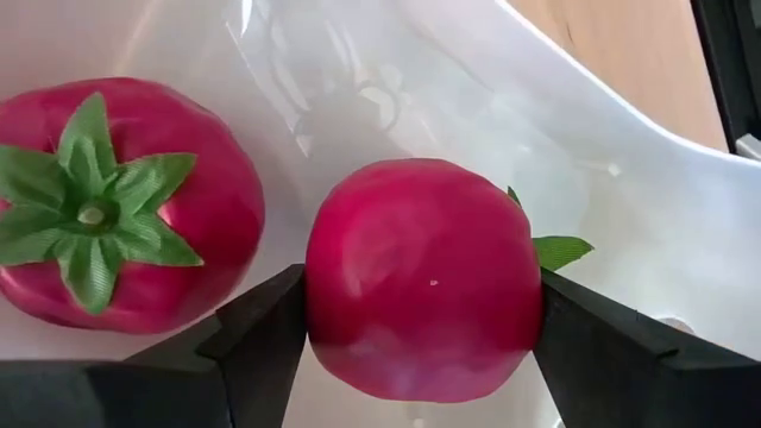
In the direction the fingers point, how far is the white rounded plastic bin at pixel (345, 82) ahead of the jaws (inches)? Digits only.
2.0
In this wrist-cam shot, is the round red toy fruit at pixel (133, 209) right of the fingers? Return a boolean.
false
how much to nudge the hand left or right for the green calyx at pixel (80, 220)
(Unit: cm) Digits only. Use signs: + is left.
7.4
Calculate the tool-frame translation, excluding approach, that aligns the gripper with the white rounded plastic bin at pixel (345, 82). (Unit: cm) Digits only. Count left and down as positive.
(2.4, -5.4)
